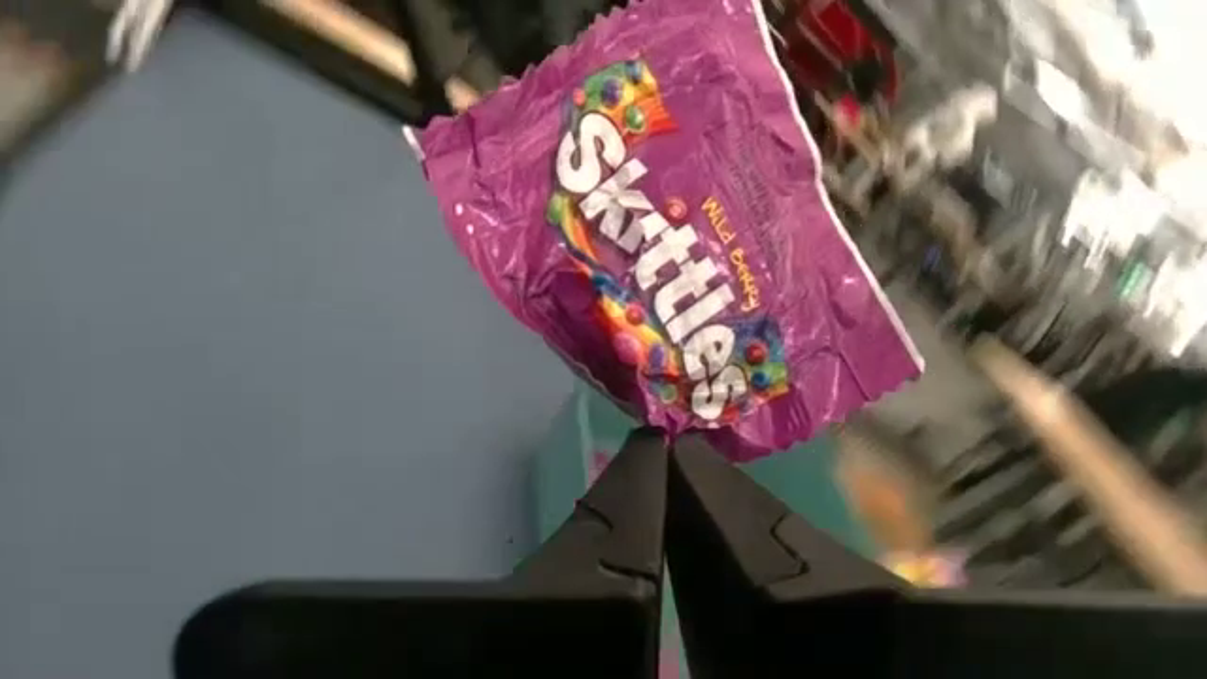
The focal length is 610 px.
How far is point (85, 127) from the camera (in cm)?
35.6
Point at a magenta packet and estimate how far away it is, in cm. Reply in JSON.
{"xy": [627, 178], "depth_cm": 9.9}
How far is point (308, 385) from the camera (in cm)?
34.2
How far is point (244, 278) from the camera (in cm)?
36.0
